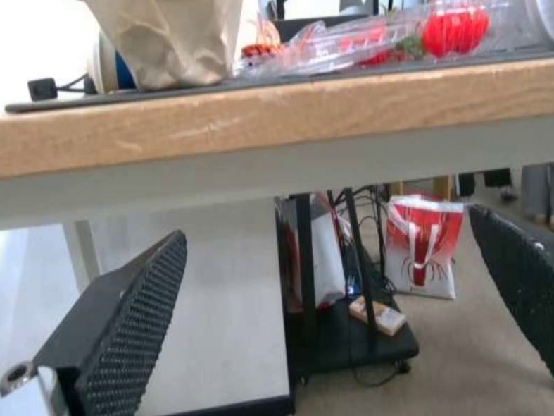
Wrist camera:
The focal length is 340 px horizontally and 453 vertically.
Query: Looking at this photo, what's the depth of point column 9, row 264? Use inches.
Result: 34.8 in
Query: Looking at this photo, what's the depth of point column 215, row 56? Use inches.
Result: 9.4 in
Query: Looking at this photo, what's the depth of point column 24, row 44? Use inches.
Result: 30.5 in
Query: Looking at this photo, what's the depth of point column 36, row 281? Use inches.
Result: 35.3 in
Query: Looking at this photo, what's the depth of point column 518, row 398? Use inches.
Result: 37.9 in
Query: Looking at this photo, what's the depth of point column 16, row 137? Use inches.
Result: 6.8 in
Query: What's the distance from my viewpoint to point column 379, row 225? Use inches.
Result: 62.7 in
